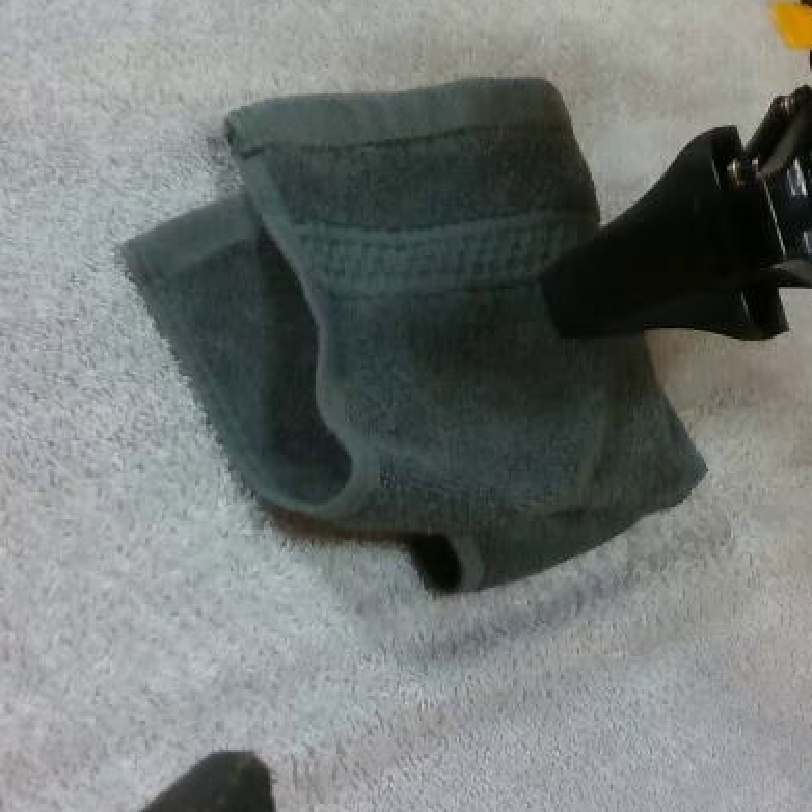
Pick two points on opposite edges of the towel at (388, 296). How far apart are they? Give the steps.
True span ≈ 17.1 cm
Edge pixels: (311, 95), (499, 581)
Span in pixels = √((499 − 311)² + (581 − 95)²) = 521 px
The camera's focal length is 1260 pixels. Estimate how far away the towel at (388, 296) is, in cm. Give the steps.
Depth = focal length × true span ÷ span in pixels = 1260 × 17.1 ÷ 521 = 41.4 cm
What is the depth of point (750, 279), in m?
0.332
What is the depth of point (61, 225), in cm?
37.0
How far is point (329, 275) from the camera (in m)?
0.394
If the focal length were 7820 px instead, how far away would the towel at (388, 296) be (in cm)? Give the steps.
Depth = focal length × true span ÷ span in pixels = 7820 × 17.1 ÷ 521 = 256.7 cm
